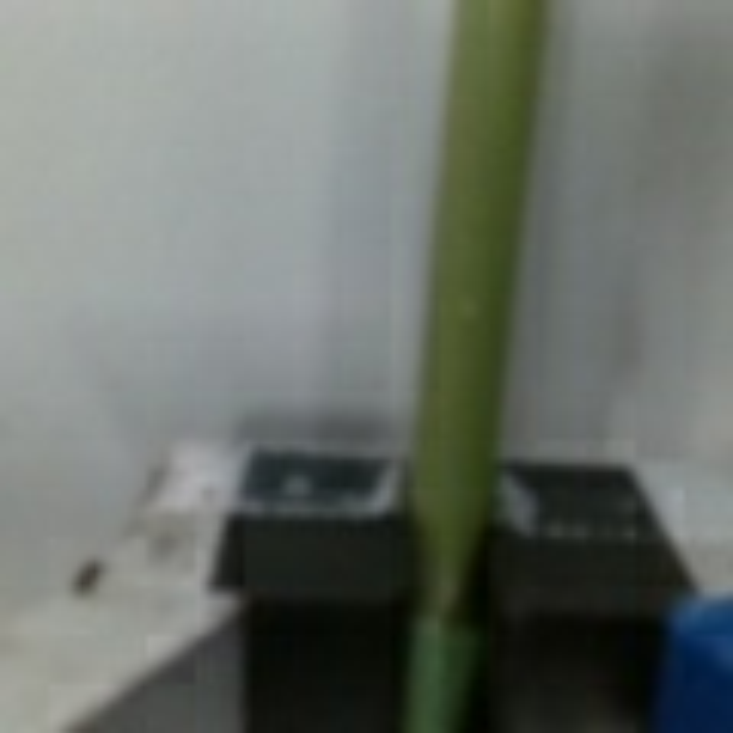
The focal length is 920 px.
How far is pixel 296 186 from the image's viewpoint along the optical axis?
11.3cm

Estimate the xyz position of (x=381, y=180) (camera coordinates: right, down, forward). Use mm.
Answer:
(-2, -26, 113)

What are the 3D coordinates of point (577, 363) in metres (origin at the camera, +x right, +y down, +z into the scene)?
(0.023, -0.004, 0.118)

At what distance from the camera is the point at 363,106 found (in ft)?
0.368

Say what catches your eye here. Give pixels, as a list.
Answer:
- stem (467,308)

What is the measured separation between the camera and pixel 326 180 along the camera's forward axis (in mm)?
113

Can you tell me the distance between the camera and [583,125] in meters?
0.115

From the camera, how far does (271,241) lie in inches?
4.51

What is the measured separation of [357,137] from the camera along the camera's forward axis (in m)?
0.113

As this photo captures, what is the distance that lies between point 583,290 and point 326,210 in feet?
0.110

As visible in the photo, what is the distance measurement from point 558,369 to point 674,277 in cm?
1.8

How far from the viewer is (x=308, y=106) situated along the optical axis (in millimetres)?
112

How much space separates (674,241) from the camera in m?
0.116
